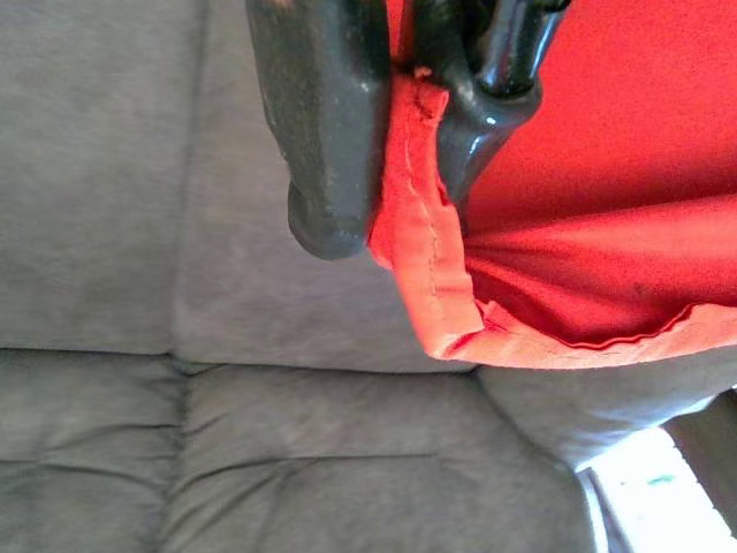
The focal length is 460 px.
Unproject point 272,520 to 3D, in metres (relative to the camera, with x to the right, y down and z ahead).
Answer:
(-0.131, 0.321, 0.592)

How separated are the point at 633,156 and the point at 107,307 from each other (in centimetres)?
56.2

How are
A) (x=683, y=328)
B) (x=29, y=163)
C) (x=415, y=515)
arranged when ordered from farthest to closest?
(x=415, y=515), (x=29, y=163), (x=683, y=328)

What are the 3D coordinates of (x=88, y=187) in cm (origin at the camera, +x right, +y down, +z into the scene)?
(-25.4, -7.8, 40.3)

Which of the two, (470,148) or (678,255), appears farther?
(678,255)

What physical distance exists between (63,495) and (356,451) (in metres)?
0.361

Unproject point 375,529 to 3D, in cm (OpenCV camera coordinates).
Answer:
(0.5, 34.7, 61.8)

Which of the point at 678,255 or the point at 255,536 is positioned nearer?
the point at 678,255

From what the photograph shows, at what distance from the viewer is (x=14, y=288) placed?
0.473m

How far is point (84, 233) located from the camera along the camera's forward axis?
438 mm

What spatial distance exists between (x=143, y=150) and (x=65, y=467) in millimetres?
410

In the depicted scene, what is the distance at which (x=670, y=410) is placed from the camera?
0.655 metres

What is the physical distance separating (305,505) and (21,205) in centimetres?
47.8

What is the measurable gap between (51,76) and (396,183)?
392 millimetres

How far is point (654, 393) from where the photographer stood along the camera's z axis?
0.609 meters

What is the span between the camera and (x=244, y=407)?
63.5cm

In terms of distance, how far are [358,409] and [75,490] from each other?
0.364 m

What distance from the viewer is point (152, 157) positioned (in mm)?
401

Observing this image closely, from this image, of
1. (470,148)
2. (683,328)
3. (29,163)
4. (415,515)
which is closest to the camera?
(470,148)

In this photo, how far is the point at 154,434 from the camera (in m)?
0.601

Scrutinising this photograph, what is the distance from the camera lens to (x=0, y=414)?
530mm

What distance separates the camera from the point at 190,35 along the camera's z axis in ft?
1.159
